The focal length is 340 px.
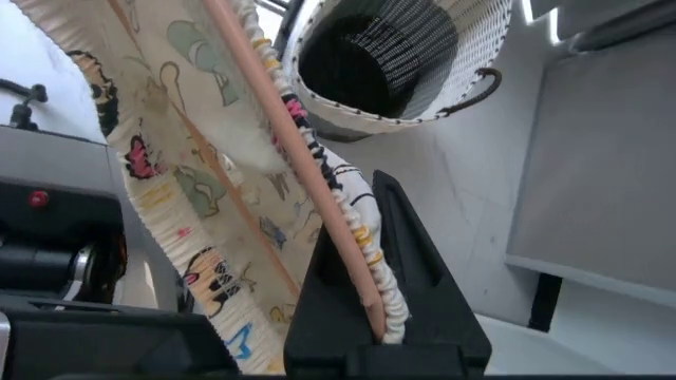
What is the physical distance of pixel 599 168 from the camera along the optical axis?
3.705ft

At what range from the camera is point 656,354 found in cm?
102.1

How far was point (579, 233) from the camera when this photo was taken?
3.701 feet

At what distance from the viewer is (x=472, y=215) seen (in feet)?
4.21

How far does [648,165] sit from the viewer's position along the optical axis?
1024mm

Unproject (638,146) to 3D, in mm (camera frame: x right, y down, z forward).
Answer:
(938, -142, 1054)

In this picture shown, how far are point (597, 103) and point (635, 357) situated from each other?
0.83 metres

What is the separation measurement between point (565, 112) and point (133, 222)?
1.43 meters

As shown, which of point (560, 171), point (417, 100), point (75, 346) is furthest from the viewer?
point (560, 171)

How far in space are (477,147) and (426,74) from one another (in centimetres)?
45.2

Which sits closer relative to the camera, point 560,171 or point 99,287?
point 99,287

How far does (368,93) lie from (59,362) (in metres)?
1.00

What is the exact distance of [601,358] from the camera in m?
1.14

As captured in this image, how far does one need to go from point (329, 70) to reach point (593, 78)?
37.83 inches

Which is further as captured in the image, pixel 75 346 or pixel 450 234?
pixel 450 234

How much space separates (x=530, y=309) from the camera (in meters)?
1.40

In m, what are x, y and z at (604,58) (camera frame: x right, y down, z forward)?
(0.948, -0.472, 1.200)

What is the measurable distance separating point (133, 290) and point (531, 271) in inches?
54.74

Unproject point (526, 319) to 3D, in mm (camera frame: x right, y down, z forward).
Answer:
(778, 524, 1395)

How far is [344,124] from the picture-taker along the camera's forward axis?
68.7 cm

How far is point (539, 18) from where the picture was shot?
4.233ft

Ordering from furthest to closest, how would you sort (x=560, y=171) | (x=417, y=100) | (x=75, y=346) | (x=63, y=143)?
(x=560, y=171), (x=417, y=100), (x=63, y=143), (x=75, y=346)

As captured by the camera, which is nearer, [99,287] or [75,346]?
[75,346]
